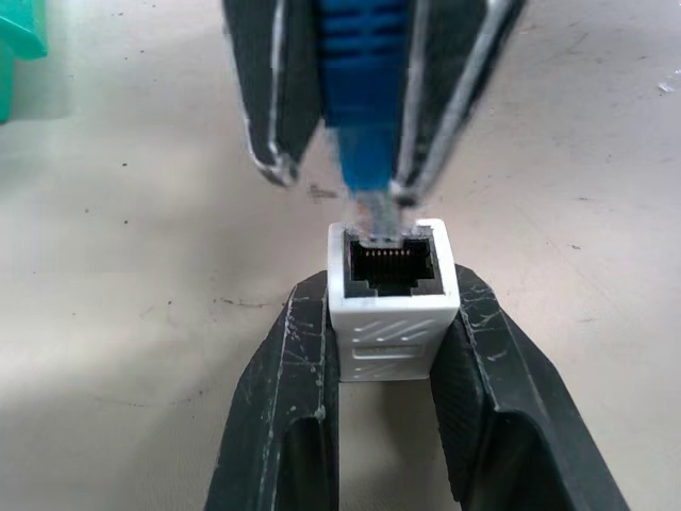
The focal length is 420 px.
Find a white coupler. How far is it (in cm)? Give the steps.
Position in the image: (393, 301)
Endpoints: (327, 304), (458, 297)
Size in pixels = sqrt((458 - 327)^2 + (304 - 297)^2) = 131 px
Physical size: about 2.2 cm
Distance = focal length * physical size / size in pixels = 420 * 2.2 / 131 = 7.1 cm
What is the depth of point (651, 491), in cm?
7.5
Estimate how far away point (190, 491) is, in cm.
8.0
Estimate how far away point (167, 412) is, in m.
0.087
